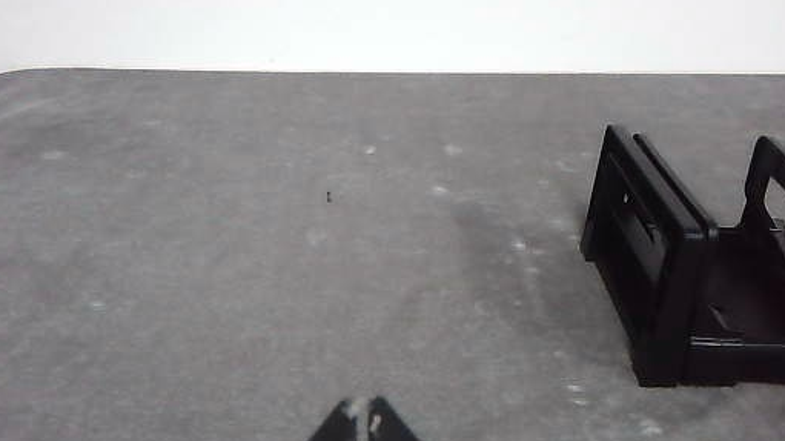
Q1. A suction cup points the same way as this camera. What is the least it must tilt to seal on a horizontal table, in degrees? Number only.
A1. 61

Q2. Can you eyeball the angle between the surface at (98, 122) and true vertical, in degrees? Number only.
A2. 90

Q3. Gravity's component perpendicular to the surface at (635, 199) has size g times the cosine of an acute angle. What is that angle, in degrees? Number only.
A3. 82

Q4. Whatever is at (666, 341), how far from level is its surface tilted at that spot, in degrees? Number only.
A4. 87

